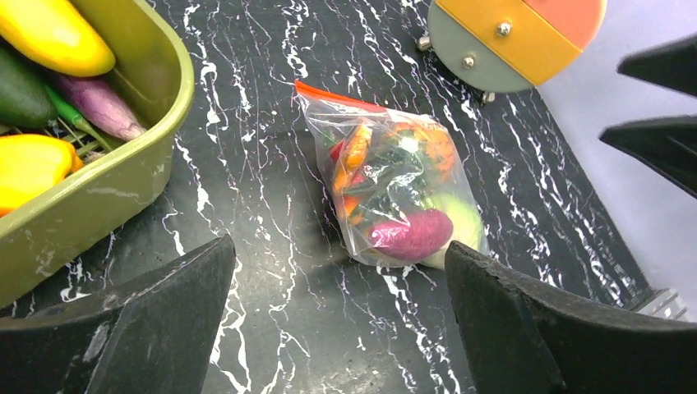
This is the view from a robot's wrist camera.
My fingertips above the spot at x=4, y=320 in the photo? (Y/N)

Y

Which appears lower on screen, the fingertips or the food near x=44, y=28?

the fingertips

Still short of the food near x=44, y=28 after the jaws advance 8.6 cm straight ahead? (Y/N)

Y

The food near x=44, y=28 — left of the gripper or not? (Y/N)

Y

